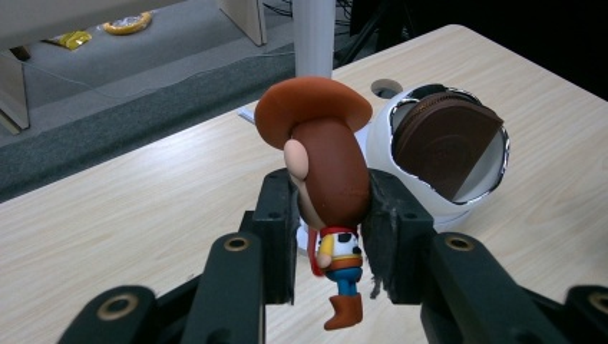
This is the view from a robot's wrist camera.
the white stand seen at x=430, y=194 camera range (centimeters): 27.1
the surface at x=10, y=179 or the surface at x=75, y=307 in front: surface at x=75, y=307
the surface at x=39, y=142 depth value (centimeters): 139.5
the surface at x=321, y=95 depth value (centimeters): 9.3
the surface at x=594, y=179 distance from lens (centimeters): 36.8
the surface at x=458, y=96 range from camera (centimeters): 26.7
the surface at x=73, y=139 camera depth (centimeters): 140.2
